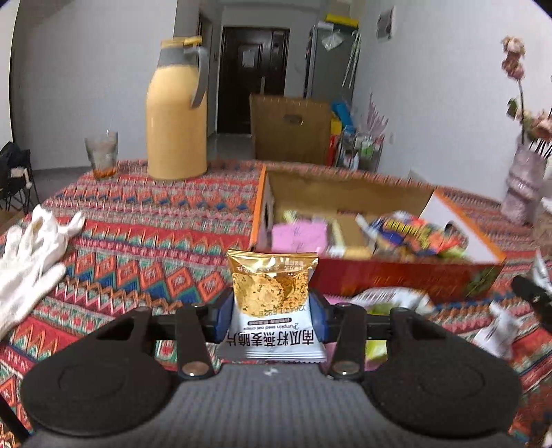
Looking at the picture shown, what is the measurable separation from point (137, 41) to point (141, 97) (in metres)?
0.674

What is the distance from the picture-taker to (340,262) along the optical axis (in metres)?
0.223

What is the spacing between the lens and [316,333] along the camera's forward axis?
117 millimetres

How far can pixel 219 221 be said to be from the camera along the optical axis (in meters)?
0.392

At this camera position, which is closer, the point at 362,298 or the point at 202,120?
the point at 362,298

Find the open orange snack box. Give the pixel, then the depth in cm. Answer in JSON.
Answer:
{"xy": [396, 275], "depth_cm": 23.3}

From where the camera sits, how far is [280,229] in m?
0.307

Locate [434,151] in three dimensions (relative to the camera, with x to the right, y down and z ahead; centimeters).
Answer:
(93.4, -45.4, 122.3)

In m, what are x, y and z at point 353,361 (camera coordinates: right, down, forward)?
(0.022, 0.036, 0.062)

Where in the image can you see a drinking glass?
(101, 155)

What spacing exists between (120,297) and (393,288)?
0.959ft

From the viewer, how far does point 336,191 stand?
0.431m

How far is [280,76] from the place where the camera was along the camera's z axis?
161.38 inches

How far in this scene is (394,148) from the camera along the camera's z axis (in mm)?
1715

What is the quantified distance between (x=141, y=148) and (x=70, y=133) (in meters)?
1.124

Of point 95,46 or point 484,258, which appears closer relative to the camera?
point 484,258

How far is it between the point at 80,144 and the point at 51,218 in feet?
10.336

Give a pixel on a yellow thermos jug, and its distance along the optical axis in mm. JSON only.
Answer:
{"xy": [176, 117], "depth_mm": 458}

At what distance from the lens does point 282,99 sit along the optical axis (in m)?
1.082

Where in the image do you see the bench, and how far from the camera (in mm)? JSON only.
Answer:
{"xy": [165, 220], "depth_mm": 381}

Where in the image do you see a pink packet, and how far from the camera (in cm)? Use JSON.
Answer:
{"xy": [298, 236], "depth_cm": 29.2}

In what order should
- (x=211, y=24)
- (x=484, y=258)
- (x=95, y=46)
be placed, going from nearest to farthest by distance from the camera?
(x=484, y=258)
(x=95, y=46)
(x=211, y=24)

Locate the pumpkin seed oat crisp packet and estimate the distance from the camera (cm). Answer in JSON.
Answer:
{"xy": [272, 303], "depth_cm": 13.1}
